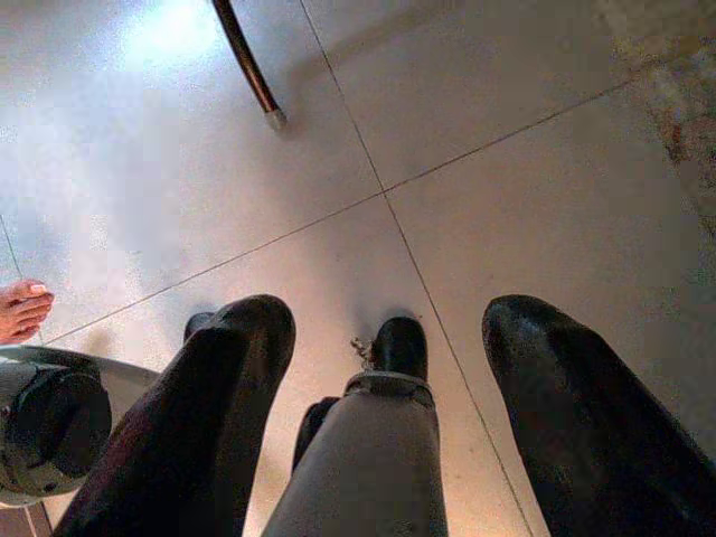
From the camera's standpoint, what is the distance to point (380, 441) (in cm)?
20.6

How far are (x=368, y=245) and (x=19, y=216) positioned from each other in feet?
1.779

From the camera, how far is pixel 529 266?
0.610 metres

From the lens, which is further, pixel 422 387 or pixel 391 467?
pixel 422 387

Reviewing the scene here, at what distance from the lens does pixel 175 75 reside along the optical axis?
2.194ft

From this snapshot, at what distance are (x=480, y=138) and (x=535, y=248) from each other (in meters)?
0.168

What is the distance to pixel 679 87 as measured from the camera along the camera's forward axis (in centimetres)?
59.9

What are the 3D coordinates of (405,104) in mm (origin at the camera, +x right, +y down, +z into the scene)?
(66, -219, 631)

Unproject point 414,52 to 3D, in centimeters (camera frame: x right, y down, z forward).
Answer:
(7.8, -29.2, 63.0)

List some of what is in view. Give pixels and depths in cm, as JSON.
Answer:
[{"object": "table leg", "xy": [248, 62], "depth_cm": 56.5}]

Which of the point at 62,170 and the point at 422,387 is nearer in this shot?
the point at 422,387

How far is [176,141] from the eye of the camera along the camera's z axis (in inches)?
26.29

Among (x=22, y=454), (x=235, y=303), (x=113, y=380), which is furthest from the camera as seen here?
(x=113, y=380)

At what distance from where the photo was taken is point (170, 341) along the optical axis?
66.5 cm

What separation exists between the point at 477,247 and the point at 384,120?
218mm

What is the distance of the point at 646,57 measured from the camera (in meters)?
0.603

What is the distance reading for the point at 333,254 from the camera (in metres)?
0.639

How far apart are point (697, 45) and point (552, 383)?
2.404ft
